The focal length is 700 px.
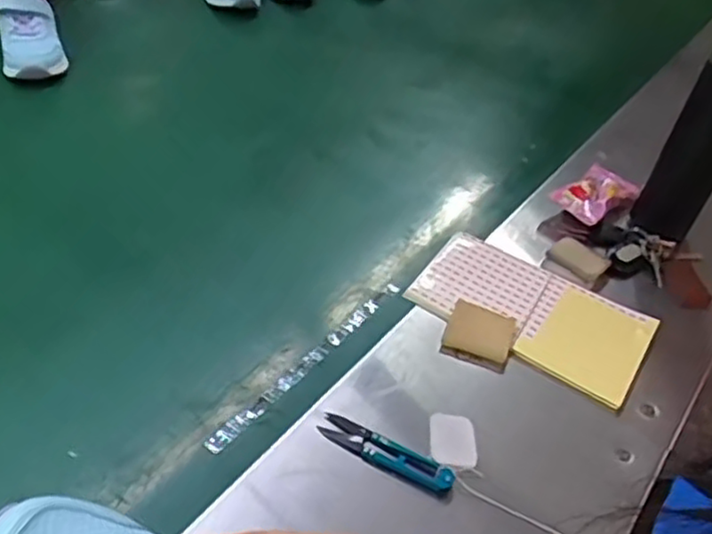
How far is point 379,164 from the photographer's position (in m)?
0.847

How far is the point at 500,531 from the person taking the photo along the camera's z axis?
19.80 inches

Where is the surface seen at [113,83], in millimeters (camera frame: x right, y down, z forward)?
(-312, -236, 894)

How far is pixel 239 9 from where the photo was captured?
1.092 metres

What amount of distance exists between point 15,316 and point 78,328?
0.194 ft

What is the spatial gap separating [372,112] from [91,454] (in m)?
0.579

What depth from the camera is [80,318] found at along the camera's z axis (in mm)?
645

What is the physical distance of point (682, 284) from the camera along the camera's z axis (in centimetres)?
72.9

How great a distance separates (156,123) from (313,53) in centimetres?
29.2

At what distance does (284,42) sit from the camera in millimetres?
1034

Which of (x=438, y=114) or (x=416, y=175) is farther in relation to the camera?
(x=438, y=114)

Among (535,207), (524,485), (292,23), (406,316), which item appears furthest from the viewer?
(292,23)

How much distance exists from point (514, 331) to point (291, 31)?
66.0 cm

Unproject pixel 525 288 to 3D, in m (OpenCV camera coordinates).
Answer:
(0.166, 0.021, 0.688)

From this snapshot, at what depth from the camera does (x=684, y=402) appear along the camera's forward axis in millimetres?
608

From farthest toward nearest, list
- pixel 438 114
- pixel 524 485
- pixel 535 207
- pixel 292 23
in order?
pixel 292 23
pixel 438 114
pixel 535 207
pixel 524 485

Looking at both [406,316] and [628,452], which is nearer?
[628,452]

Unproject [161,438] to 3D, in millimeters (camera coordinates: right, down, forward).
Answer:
(-152, 134, 539)

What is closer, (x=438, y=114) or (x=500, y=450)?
(x=500, y=450)

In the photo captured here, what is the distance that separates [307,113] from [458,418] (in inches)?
19.13

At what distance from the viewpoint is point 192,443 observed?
53.8cm

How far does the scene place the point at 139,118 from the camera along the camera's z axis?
84.3cm

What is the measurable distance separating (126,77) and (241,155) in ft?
0.659
